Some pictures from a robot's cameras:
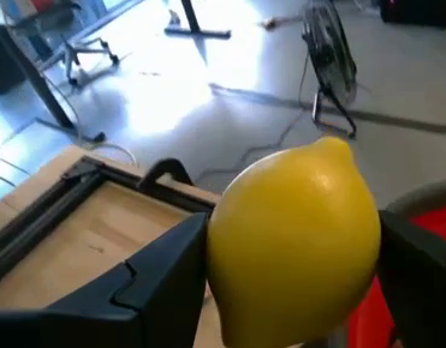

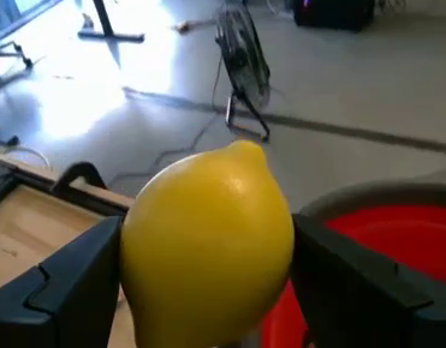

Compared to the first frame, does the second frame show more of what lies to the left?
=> no
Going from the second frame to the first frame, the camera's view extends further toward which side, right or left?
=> left
